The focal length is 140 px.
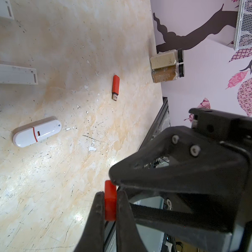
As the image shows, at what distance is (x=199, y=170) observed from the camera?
0.303ft

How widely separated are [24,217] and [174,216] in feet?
0.539

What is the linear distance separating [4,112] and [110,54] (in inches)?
9.21

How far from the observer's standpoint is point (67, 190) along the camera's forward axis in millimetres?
209

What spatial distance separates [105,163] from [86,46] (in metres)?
0.213

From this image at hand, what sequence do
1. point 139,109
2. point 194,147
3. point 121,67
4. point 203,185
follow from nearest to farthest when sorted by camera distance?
point 203,185, point 194,147, point 121,67, point 139,109

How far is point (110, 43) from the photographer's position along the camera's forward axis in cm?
29.9

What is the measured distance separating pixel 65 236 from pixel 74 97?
199 millimetres

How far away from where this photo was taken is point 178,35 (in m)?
0.599

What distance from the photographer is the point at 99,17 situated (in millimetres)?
264

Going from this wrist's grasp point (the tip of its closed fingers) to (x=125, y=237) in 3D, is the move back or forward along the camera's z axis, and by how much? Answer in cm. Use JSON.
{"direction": "back", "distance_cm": 3.4}

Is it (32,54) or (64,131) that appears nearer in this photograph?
(32,54)

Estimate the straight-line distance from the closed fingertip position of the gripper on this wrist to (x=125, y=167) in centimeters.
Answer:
2.4

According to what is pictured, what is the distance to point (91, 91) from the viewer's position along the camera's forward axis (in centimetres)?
25.2

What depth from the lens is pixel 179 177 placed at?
0.306 ft

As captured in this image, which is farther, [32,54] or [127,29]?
[127,29]

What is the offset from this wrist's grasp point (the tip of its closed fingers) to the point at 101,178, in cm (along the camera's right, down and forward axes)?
(-3.8, 5.2, 18.7)

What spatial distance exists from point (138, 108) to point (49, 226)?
0.347 m

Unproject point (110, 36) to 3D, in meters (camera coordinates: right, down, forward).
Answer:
(-0.036, -0.183, 0.298)

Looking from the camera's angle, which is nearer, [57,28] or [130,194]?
[130,194]

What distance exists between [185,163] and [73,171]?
0.581ft

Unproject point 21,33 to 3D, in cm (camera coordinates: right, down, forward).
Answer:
(-11.8, -9.8, 14.2)

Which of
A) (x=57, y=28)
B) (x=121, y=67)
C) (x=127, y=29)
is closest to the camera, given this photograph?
(x=57, y=28)

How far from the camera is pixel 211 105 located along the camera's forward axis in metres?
0.695

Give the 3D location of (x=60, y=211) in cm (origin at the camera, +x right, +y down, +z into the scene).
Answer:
(-9.6, 11.8, 19.9)

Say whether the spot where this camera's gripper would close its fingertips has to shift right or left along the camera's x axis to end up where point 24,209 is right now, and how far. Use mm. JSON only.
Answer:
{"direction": "left", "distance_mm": 106}

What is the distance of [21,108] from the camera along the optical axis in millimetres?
145
